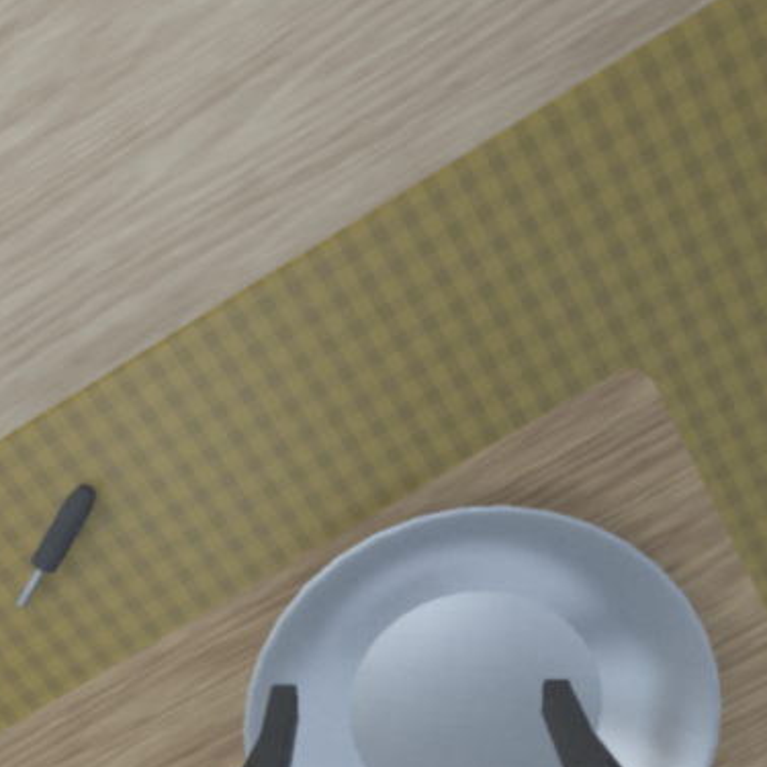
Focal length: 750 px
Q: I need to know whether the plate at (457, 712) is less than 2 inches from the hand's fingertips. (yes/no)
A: no
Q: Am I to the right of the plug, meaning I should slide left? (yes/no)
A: yes
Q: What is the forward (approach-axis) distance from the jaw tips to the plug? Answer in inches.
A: 3.7 inches
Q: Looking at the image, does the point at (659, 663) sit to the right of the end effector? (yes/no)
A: yes
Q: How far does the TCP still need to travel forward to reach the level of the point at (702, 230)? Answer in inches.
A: 4.4 inches
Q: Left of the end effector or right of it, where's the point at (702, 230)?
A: right
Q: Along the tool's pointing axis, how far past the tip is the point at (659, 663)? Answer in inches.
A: 3.7 inches
